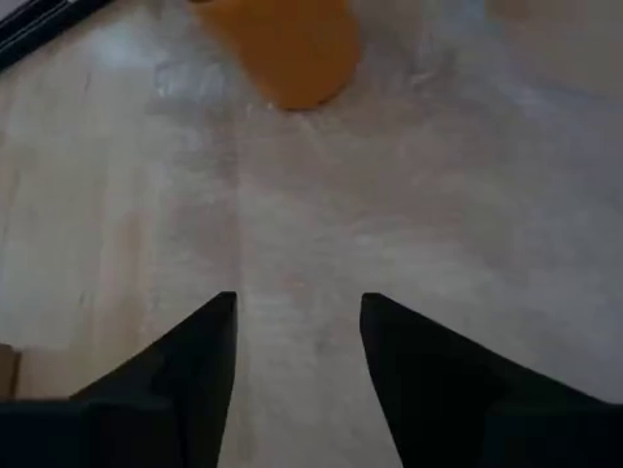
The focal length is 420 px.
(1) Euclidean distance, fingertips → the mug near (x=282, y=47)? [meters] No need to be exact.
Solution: about 0.18m
